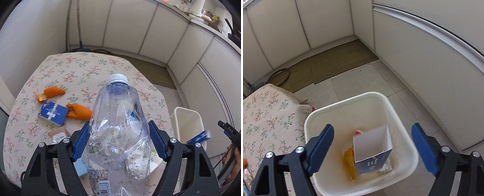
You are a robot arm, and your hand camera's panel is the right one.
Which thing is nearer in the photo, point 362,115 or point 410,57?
point 362,115

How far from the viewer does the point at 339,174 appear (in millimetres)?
315

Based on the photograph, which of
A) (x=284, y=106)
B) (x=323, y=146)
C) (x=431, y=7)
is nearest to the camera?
(x=323, y=146)

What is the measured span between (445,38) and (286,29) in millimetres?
982

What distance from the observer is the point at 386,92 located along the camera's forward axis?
64.1 centimetres

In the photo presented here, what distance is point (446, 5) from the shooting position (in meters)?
0.172

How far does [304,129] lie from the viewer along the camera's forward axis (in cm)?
29.0

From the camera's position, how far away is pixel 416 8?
0.269 metres

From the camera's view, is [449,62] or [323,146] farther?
[449,62]

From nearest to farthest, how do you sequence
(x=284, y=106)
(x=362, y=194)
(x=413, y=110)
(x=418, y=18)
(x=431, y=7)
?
(x=362, y=194), (x=431, y=7), (x=418, y=18), (x=284, y=106), (x=413, y=110)

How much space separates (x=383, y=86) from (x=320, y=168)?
1.751 ft

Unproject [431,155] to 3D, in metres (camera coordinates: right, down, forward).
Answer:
(0.046, 0.040, 0.065)

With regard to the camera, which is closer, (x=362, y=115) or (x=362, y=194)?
(x=362, y=194)

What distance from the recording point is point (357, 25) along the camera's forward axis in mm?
792

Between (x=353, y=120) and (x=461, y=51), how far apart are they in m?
0.367

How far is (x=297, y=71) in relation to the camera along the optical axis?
0.863 metres

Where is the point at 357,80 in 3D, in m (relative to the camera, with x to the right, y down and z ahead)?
(-0.036, -0.108, 0.717)

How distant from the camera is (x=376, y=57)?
0.832 m

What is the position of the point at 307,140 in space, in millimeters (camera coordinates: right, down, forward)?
(-133, 100, 246)

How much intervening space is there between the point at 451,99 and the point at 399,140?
0.739ft

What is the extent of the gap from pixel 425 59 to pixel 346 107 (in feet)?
1.003

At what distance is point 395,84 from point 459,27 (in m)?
0.501

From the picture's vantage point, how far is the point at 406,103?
579mm
